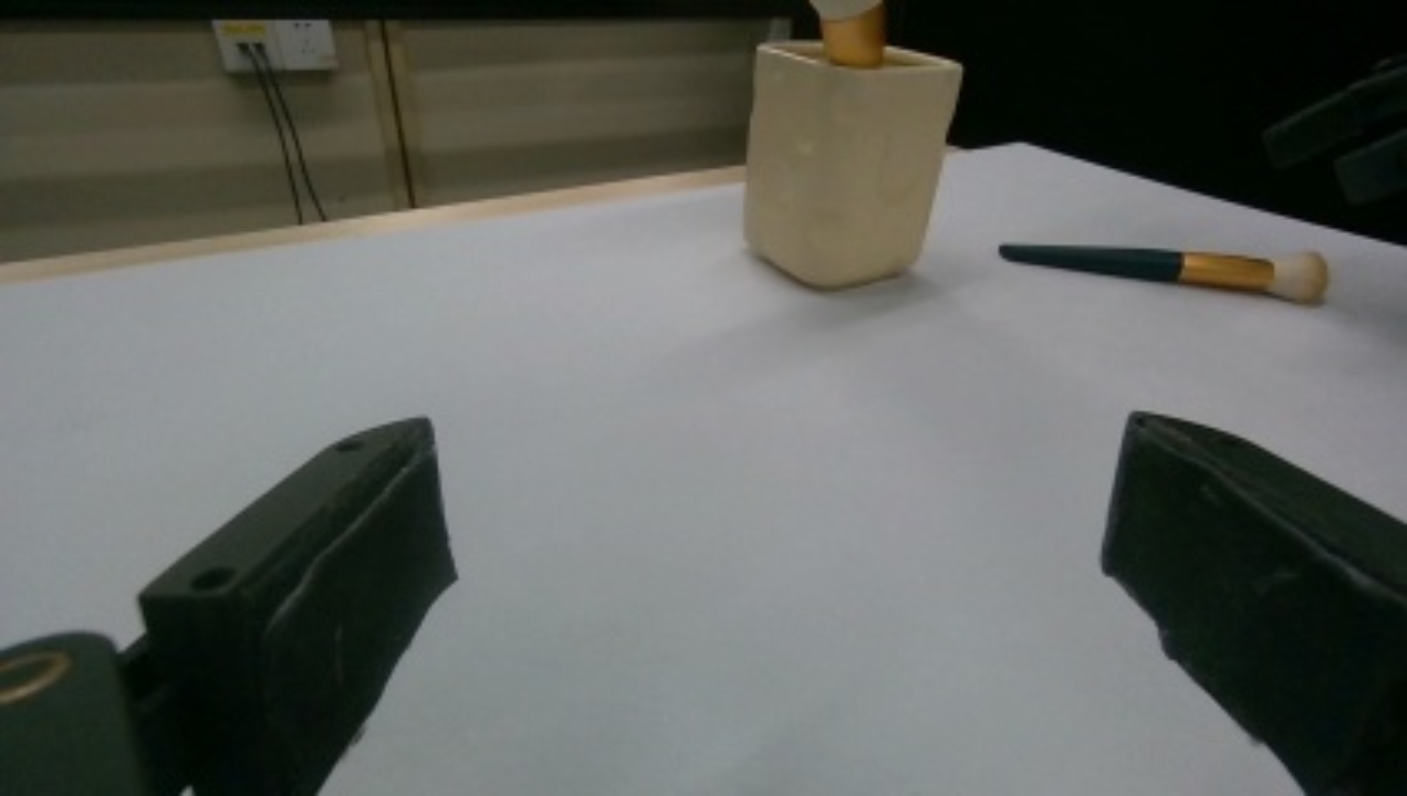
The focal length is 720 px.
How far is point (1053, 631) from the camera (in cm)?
19.8
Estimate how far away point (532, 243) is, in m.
0.410
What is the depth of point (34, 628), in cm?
18.1
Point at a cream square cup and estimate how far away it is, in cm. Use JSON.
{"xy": [847, 131], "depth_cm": 32.6}
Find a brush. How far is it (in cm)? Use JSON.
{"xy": [1292, 276], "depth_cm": 39.2}
